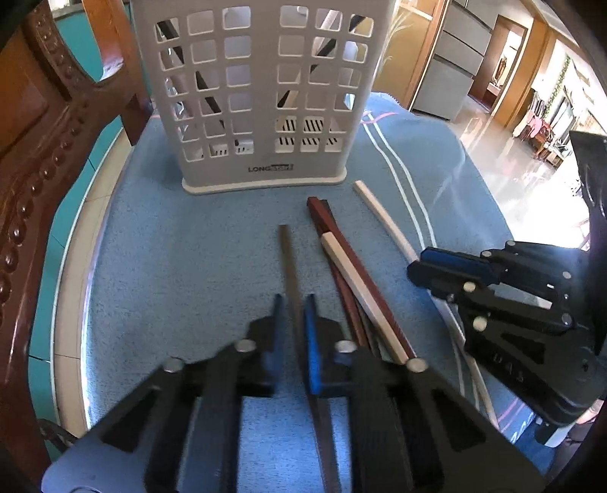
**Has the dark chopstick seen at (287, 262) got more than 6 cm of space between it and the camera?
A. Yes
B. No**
A

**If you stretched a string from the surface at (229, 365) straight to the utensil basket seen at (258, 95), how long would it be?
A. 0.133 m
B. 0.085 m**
A

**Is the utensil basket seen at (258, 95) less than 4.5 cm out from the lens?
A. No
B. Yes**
A

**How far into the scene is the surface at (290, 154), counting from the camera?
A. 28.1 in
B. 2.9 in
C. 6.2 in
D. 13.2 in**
C

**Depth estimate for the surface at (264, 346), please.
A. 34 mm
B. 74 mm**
B

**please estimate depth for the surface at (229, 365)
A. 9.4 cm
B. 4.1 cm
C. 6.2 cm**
C

